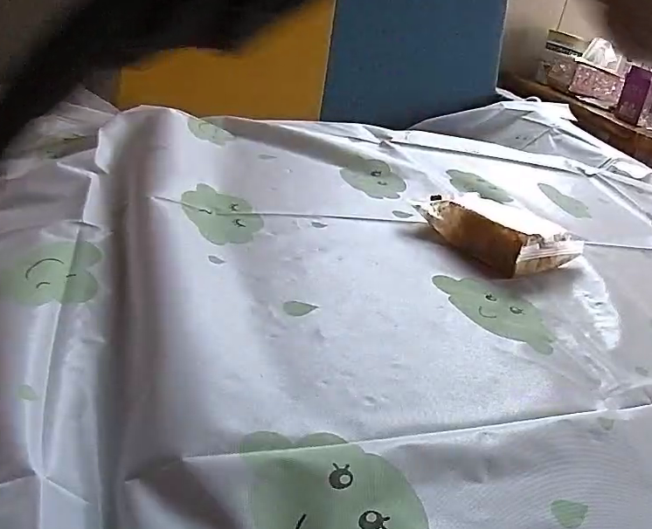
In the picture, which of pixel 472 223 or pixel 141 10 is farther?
pixel 472 223

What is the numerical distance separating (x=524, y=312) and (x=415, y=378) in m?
0.089

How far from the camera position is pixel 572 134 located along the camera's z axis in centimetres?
87.6

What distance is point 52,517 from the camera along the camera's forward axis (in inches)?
4.59

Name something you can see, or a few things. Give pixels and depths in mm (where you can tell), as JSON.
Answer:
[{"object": "pale blue tablecloth", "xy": [494, 427], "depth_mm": 166}, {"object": "clear-wrapped brown pastry", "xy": [498, 235]}]

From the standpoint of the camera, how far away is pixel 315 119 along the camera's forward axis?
3.316ft

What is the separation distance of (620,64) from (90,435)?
4.555ft

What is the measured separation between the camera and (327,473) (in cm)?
14.0

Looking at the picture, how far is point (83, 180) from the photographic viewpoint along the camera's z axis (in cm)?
30.9

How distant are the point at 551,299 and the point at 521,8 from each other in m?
1.358

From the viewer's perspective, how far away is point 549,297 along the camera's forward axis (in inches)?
10.47

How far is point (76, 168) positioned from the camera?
1.056 feet

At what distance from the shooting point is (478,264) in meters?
0.284

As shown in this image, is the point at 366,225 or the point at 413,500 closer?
the point at 413,500

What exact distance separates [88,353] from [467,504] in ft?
0.461

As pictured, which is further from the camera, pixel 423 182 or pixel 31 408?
pixel 423 182

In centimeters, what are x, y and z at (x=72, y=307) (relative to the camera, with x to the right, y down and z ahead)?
(-10.4, 1.1, 20.4)

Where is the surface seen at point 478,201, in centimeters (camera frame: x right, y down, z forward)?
(9.2, -4.2, 32.7)
